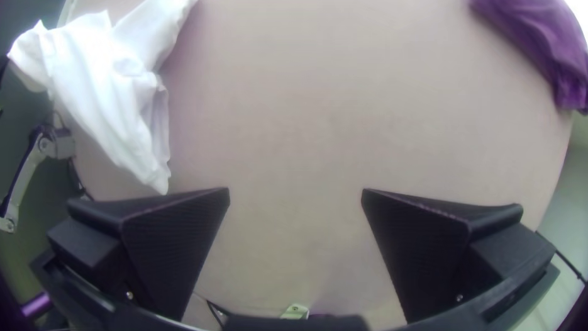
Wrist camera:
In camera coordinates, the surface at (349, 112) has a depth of 0.179 m.
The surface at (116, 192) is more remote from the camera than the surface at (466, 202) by 0.126 m.
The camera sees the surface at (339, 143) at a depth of 0.188 m.
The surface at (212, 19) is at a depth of 0.181 m.
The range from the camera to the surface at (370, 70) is 0.165 m.
